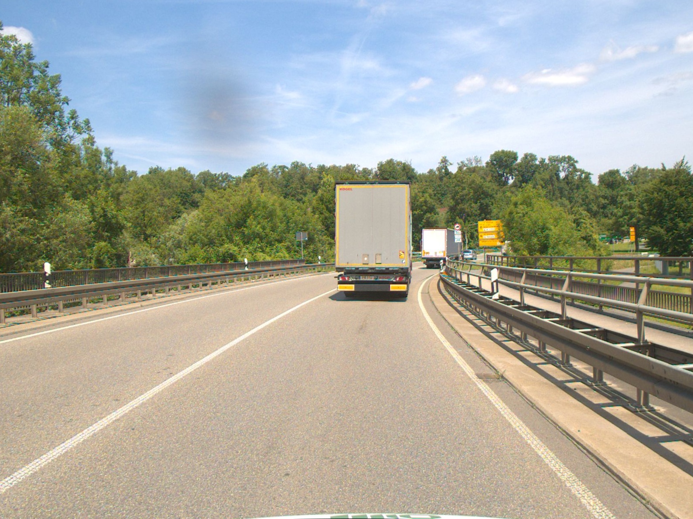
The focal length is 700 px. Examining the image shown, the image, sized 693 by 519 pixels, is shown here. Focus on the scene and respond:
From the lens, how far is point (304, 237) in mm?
54253

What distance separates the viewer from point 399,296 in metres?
26.1

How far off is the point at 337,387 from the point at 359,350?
3.18m

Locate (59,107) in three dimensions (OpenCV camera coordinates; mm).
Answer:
(-12068, -6125, 29431)

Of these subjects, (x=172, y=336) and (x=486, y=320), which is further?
(x=486, y=320)

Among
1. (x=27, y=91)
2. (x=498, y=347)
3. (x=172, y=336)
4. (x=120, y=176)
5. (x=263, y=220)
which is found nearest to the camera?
(x=498, y=347)

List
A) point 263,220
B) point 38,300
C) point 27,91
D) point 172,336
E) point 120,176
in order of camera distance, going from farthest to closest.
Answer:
point 120,176
point 263,220
point 27,91
point 38,300
point 172,336

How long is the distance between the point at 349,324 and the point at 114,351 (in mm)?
6014

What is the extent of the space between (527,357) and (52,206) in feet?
77.6

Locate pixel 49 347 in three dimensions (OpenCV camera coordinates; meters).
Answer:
(-4.93, 1.39, 11.63)

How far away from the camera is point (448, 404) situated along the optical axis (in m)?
7.38

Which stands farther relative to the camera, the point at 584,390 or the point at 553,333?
the point at 553,333

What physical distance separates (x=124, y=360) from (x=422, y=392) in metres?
4.65

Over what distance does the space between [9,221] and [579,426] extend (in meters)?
22.2

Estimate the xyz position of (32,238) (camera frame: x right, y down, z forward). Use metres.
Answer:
(-10.76, -0.70, 23.96)

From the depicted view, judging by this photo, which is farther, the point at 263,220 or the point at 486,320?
the point at 263,220

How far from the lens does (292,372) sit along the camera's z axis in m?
9.31

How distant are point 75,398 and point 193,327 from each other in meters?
7.55

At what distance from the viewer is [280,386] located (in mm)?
8349

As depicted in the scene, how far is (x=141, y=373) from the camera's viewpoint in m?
9.17

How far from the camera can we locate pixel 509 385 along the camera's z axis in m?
8.52

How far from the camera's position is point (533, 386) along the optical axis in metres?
8.10

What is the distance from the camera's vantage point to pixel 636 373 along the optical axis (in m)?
6.08
